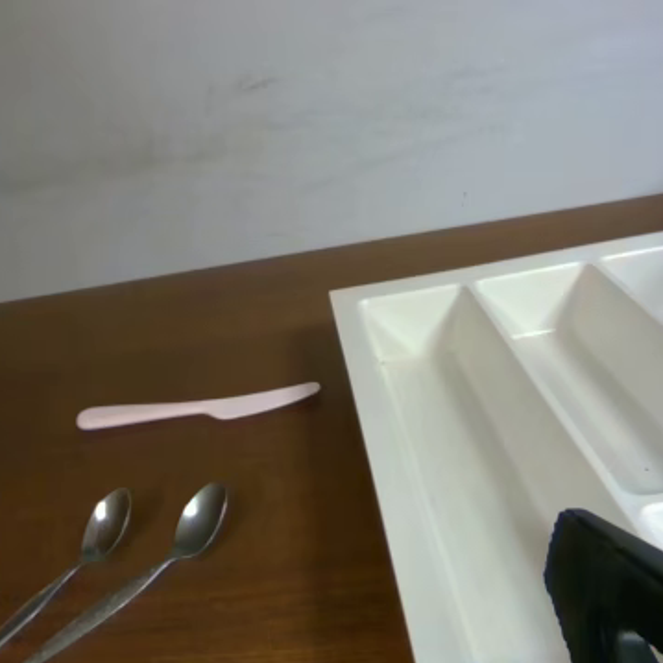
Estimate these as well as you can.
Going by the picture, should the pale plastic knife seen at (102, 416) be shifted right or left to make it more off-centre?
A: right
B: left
B
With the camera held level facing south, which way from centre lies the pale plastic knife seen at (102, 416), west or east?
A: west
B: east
B
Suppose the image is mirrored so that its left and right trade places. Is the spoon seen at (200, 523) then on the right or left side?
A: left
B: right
B
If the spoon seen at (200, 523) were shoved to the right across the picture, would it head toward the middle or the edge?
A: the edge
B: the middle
B
